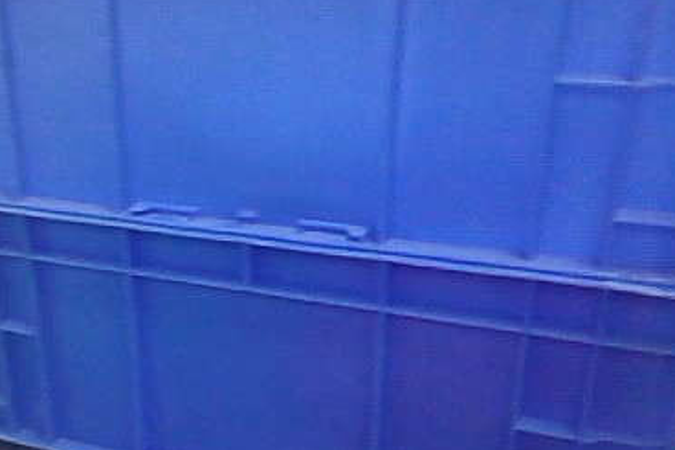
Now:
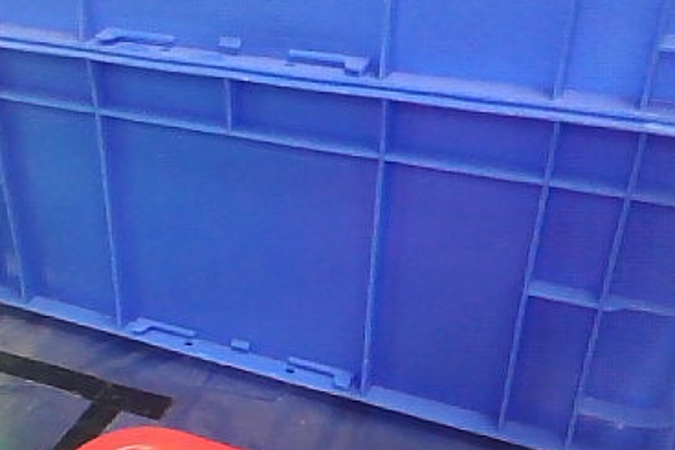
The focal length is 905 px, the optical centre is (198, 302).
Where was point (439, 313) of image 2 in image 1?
[438, 447]
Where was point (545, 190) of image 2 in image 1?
[525, 337]
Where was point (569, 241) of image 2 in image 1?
[549, 381]
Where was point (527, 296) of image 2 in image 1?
[515, 431]
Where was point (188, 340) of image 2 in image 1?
out of view
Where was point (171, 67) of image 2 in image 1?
[196, 233]
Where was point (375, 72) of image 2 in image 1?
[373, 238]
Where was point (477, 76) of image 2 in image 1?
[462, 241]
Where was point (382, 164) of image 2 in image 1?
[383, 315]
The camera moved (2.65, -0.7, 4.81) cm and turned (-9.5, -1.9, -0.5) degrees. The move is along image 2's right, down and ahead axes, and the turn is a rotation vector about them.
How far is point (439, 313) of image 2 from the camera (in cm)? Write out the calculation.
Match in image 1: (438, 447)
Lens distortion: small
With the camera's turn undone = (438, 447) rotated by (9.5, 1.9, 0.5) degrees = (467, 299)
Parallax in x = 467 - 439 = 28 px
Pixels from centre = 467 - 198 = 269 px
Depth = (focal length · move right - pixels from centre · move ahead) / parallax = (905 · 2.65 - 269 · 4.81) / 28 = (2398.25 - 1293.89) / 28 = 1104.36 / 28 = 39.4 cm
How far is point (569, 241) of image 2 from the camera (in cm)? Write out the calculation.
Match in image 1: (549, 381)
Lens distortion: small
With the camera's turn undone = (549, 381) rotated by (9.5, 1.9, 0.5) degrees = (584, 234)
Parallax in x = 584 - 569 = 15 px
Pixels from centre = 584 - 198 = 386 px
Depth = (focal length · move right - pixels from centre · move ahead) / parallax = (905 · 2.65 - 386 · 4.81) / 15 = (2398.25 - 1856.66) / 15 = 541.59 / 15 = 36.1 cm
